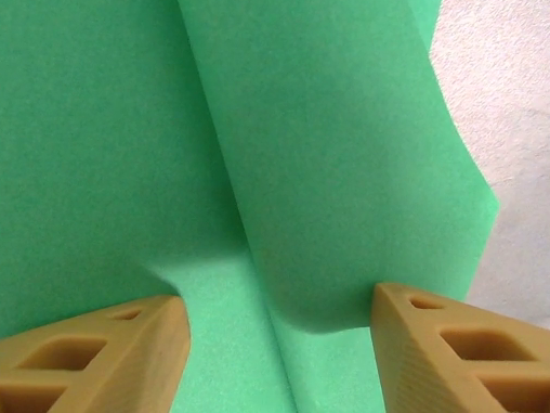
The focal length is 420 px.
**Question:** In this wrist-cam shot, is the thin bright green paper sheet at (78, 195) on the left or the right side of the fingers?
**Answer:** left

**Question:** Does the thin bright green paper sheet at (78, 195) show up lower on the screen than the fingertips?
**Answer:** no

